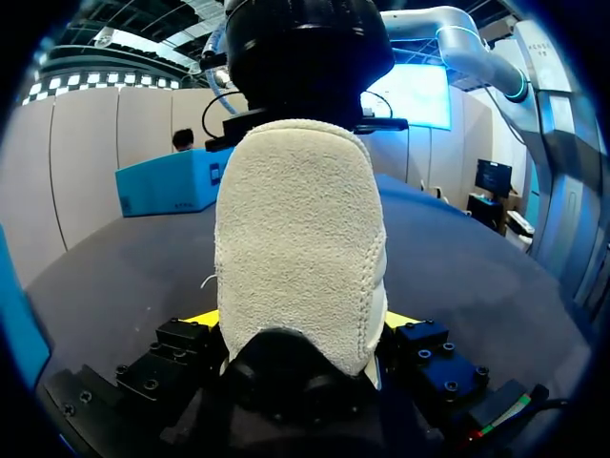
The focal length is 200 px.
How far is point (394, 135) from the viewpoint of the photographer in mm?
1857

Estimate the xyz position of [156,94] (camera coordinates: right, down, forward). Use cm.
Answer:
(-170.8, -161.9, 145.2)

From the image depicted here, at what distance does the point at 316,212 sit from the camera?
0.06m

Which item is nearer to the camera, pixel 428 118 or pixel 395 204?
pixel 395 204

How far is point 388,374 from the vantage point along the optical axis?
0.07 m

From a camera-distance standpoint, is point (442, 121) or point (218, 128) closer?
point (442, 121)

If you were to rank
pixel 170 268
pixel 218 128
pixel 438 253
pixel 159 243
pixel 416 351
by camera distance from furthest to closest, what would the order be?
pixel 218 128, pixel 159 243, pixel 438 253, pixel 170 268, pixel 416 351

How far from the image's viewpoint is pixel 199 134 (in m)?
2.13

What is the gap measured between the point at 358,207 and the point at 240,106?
9.293 feet

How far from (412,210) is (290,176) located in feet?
1.37

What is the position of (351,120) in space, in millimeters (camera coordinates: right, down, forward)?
(29, -68, 105)

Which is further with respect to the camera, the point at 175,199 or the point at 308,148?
the point at 175,199

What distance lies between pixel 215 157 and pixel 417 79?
1892 mm

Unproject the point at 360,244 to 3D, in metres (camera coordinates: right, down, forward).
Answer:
(0.018, 0.004, 0.062)

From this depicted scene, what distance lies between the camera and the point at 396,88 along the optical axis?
1372 mm

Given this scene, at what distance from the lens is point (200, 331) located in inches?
2.60

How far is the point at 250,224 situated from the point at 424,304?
0.16 meters

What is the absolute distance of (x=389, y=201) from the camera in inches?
17.94

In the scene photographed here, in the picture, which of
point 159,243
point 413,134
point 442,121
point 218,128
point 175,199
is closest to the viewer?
point 159,243

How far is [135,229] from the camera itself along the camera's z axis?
32.4 centimetres

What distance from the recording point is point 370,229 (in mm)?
63

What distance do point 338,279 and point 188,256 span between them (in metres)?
0.23

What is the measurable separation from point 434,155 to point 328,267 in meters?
2.38
